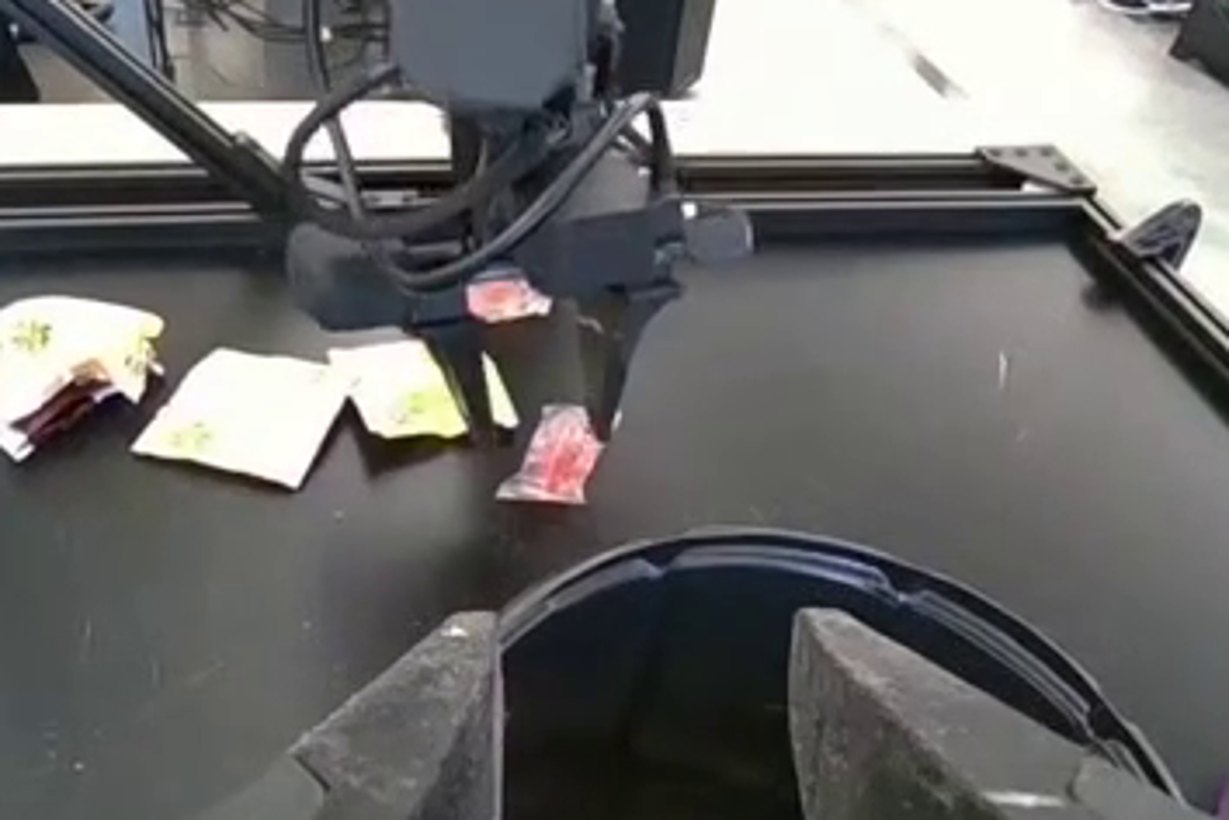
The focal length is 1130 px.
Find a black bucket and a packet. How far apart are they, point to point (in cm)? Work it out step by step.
Black bucket: pixel (647, 641), depth ≈ 32.3 cm
Packet: pixel (244, 422), depth ≈ 52.6 cm
Offset in the image plane ≈ 18.3 cm
Depth offset = 52.6 - 32.3 = 20.3 cm
Straight-line distance = √(offset in the image plane² + depth offset²) = √(18.3² + 20.3²) = 27.3 cm
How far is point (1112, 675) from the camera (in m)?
0.462
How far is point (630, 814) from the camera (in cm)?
36.8
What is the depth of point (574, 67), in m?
0.354
